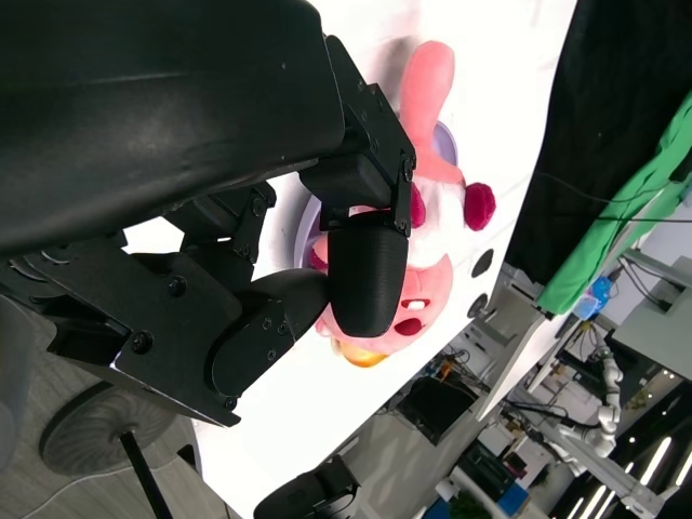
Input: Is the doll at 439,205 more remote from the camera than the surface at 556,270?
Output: No.
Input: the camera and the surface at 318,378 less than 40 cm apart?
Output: No.
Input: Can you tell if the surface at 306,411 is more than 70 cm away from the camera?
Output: No.
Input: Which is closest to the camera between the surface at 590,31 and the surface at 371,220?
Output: The surface at 371,220.
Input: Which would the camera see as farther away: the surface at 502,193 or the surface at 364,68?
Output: The surface at 502,193.
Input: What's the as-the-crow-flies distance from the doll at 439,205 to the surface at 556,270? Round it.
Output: About 86 cm.
